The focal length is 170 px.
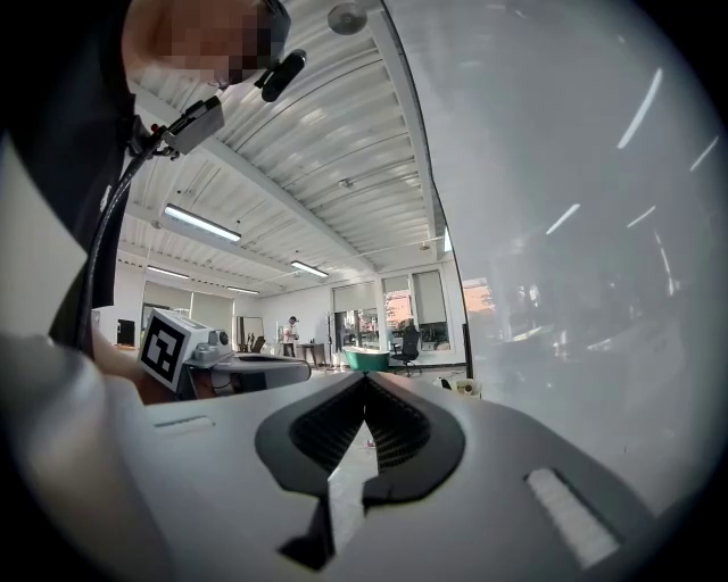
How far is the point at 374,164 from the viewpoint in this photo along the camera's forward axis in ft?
5.311

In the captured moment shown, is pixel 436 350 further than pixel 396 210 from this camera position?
Yes

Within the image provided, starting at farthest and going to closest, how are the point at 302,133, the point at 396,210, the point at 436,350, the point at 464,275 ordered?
the point at 436,350
the point at 396,210
the point at 302,133
the point at 464,275

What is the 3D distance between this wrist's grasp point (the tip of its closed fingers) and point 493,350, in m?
0.333

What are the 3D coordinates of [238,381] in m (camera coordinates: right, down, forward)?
(-0.114, 0.085, 0.123)

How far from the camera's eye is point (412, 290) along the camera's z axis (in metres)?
3.625

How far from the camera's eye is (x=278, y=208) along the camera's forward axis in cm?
215.0

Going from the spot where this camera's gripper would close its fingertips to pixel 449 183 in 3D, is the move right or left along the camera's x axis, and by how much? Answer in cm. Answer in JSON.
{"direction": "right", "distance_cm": 21.8}

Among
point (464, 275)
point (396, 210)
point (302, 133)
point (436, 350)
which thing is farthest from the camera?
point (436, 350)

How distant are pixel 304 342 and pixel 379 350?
192.9cm

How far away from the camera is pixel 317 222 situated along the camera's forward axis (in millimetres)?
2506

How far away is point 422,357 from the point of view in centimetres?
344.4

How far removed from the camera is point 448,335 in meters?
3.314

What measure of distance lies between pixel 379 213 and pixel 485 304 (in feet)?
7.923

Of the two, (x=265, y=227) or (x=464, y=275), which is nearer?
(x=464, y=275)

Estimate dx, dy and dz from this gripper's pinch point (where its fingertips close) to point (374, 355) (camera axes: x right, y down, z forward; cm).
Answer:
(20.1, 143.9, 349.1)

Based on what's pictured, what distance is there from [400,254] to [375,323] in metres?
1.631

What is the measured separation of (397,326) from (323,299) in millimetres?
1919

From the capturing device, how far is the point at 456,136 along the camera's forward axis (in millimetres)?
213

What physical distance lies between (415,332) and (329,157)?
335.6 centimetres

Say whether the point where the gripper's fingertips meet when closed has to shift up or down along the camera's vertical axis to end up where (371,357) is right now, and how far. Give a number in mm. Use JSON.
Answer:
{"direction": "down", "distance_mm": 1495}

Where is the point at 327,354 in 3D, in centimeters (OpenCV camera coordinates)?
(-95.6, 166.2, 403.4)

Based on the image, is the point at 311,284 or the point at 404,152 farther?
the point at 311,284

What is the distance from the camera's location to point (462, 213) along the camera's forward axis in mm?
348

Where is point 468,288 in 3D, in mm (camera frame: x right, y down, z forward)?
(284, 4, 440)

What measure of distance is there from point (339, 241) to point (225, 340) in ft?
9.891

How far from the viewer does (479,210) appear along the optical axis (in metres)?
0.245
